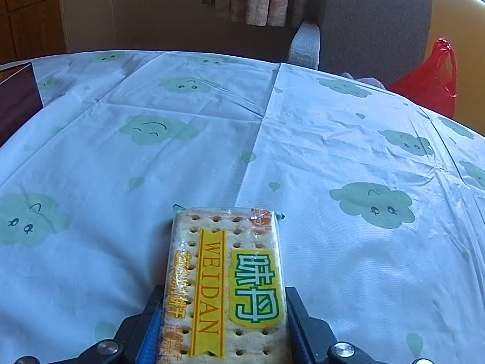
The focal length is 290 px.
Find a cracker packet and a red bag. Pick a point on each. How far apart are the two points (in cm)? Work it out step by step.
Cracker packet: at (225, 347), depth: about 9.1 cm
Red bag: at (429, 84), depth: about 45.1 cm
Difference in the image plane: about 55.5 cm
Depth difference = 45.1 - 9.1 = 36.0 cm
Total distance = sqrt(difference in the image plane^2 + depth difference^2) = sqrt(55.5^2 + 36.0^2) = 66.2 cm
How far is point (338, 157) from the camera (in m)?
0.208
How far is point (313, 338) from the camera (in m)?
0.083
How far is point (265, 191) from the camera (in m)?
0.177
